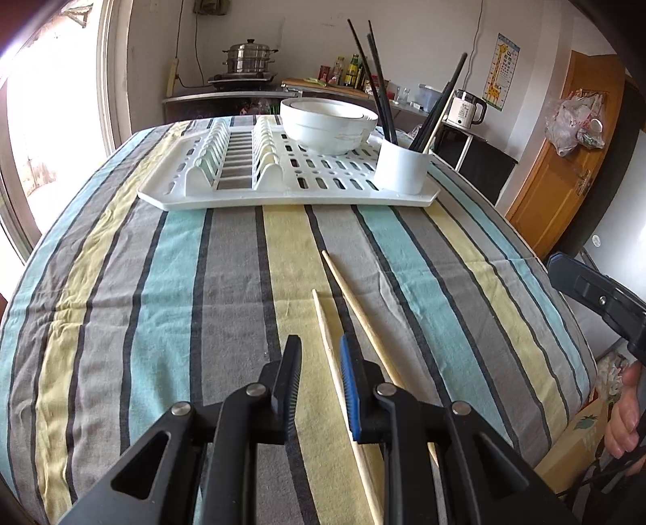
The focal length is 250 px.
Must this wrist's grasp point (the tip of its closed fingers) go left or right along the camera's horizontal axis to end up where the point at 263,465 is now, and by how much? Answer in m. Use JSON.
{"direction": "left", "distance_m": 0.029}

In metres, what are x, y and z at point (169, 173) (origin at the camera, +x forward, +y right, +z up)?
(0.259, -0.193, 0.134)

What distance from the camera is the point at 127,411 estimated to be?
0.100 m

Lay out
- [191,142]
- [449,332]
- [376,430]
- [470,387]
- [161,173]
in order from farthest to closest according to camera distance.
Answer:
[191,142] > [161,173] > [449,332] > [470,387] > [376,430]

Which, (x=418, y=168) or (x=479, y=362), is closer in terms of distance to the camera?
(x=479, y=362)

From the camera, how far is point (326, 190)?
10.77 inches

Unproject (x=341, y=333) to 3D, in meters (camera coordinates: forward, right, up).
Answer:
(0.165, 0.015, -0.038)

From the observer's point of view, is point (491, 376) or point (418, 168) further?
point (418, 168)

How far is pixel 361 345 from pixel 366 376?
7.8cm

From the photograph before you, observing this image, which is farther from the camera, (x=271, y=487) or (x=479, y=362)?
(x=479, y=362)

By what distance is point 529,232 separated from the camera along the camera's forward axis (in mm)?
1317

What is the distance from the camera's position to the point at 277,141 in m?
0.375

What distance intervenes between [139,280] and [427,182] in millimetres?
373

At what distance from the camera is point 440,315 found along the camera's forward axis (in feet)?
0.615

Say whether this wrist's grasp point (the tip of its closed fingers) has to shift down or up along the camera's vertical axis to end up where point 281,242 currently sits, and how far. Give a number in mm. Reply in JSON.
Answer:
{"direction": "up", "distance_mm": 66}

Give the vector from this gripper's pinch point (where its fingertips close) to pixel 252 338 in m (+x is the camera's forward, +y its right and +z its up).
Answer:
(0.021, -0.042, -0.004)

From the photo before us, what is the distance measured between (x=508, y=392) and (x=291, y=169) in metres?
0.343

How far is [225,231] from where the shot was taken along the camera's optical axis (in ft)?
0.701

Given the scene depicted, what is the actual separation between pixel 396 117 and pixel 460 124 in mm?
539

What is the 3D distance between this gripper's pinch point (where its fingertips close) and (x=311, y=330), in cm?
3.2

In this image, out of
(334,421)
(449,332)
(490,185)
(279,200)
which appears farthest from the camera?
(490,185)

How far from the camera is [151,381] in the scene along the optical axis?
117 mm

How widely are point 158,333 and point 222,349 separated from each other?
1.91 inches

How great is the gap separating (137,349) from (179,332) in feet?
0.111

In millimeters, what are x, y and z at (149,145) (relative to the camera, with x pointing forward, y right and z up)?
(352, -334, 259)

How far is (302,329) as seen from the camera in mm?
162

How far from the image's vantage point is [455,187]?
0.391 meters
